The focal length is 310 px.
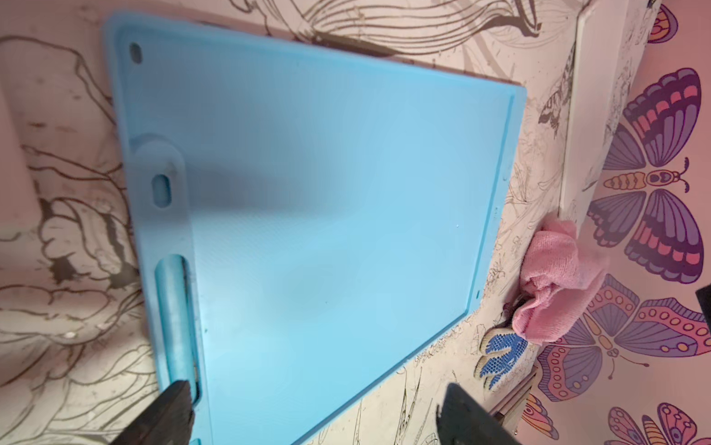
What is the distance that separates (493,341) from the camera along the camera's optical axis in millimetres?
380

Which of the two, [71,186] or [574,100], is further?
[574,100]

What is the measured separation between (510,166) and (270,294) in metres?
0.236

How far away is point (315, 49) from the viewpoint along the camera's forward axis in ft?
0.378

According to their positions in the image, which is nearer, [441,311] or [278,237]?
[278,237]

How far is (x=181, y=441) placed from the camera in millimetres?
75

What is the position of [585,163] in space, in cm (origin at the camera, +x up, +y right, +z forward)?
(7.5, 31.2, 46.8)

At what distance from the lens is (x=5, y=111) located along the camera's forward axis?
0.062 m

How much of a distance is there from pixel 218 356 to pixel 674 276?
707mm

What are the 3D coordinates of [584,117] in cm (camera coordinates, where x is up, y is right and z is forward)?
(11.5, 26.4, 39.8)

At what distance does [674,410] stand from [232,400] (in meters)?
0.731

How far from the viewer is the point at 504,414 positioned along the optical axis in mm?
567

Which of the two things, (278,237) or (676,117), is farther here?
(676,117)

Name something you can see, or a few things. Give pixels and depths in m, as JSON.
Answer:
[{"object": "stylus", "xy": [176, 318], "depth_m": 0.104}]

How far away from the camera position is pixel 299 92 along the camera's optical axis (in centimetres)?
11.7

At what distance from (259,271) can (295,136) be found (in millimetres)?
54

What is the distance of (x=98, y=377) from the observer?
0.090 m

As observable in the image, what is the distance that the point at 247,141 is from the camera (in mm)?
107
